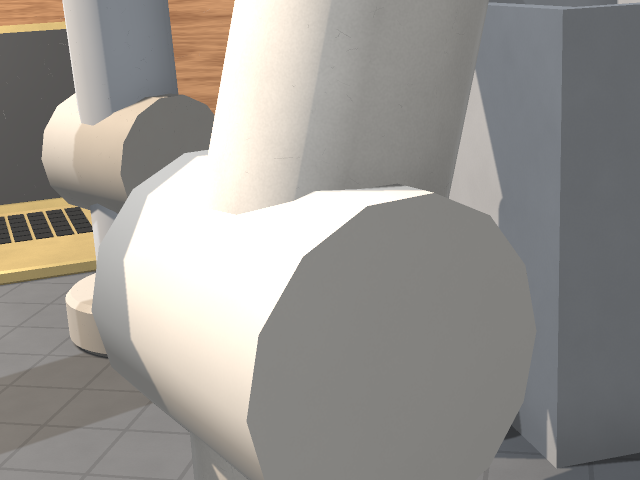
- farther from camera (the point at 71,400 vs the point at 500,409): The point at 71,400
- farther from camera (the point at 625,218 vs the point at 143,263): The point at 625,218
- farther from camera (the point at 277,47 vs the point at 454,193): The point at 454,193
- the point at 263,265 distance from viewpoint: 0.260 m
- line length the point at 263,265 to the point at 454,193: 0.330 m
- point-to-point distance the point at 71,400–the point at 625,218: 0.337 m
